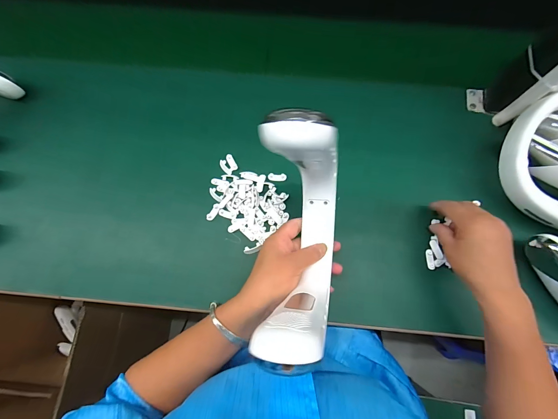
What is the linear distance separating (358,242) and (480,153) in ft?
0.787

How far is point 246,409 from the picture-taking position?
255 millimetres

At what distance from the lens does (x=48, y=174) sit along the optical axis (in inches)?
17.80

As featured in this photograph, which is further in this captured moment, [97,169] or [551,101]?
[97,169]

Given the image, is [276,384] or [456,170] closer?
[276,384]

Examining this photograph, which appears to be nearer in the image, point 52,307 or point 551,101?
point 551,101

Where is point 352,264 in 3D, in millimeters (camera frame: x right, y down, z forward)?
(106, 79, 415)

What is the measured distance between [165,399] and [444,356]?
3.565 feet

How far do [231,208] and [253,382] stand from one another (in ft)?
0.755

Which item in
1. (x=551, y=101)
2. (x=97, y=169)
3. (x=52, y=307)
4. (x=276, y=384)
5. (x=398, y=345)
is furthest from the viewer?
(x=398, y=345)

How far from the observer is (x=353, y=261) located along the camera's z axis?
1.366 feet

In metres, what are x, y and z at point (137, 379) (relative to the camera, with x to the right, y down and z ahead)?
(-0.162, 0.194, 0.330)

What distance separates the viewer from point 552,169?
1.318ft

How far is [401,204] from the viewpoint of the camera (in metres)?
0.450

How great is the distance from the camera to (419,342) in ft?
3.689

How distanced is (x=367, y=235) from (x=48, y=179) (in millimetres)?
497

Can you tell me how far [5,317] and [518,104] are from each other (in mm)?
1266

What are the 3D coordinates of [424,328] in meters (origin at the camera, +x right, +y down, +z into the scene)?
(0.200, 0.162, 0.395)

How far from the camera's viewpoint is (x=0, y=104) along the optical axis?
47.2cm

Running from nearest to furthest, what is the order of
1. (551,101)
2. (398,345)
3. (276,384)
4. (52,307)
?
(276,384) < (551,101) < (52,307) < (398,345)

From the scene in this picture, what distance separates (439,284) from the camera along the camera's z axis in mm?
407

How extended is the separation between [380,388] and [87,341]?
0.544m

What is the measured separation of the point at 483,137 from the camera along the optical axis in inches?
18.11
